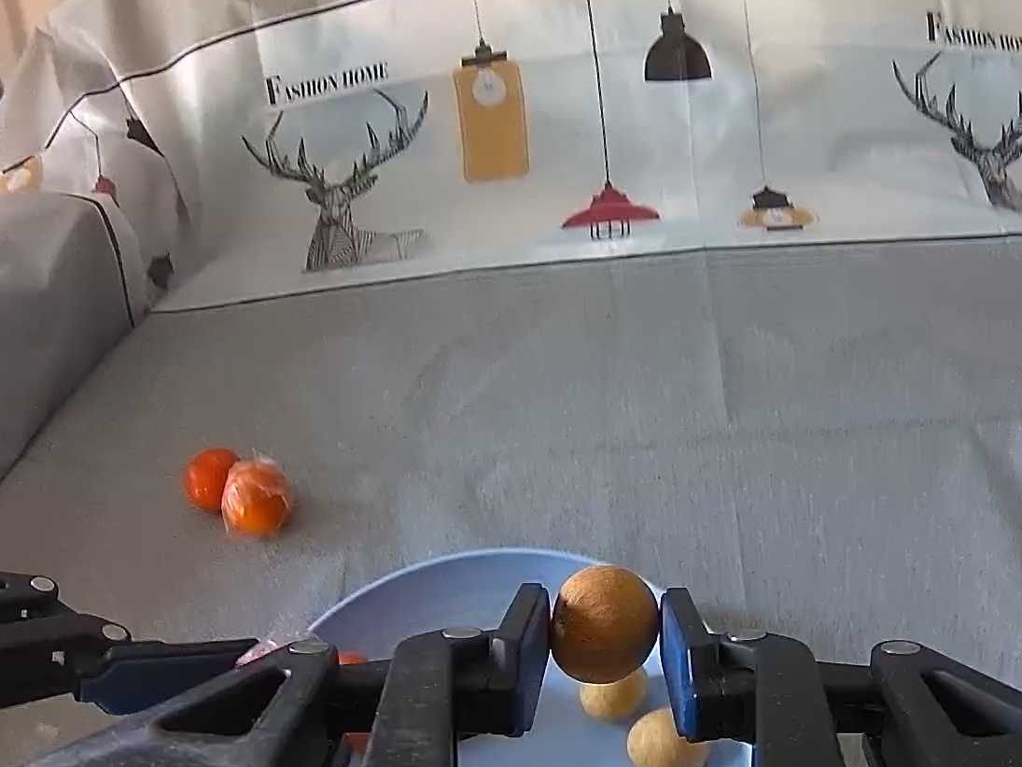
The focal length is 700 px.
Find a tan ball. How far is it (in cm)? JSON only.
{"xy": [604, 623], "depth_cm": 12.8}
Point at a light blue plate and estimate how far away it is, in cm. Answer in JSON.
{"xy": [567, 754], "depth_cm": 24.5}
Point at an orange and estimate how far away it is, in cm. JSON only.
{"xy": [204, 475], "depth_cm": 35.6}
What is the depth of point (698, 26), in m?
0.527
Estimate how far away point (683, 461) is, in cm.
36.2
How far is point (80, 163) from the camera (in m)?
0.492
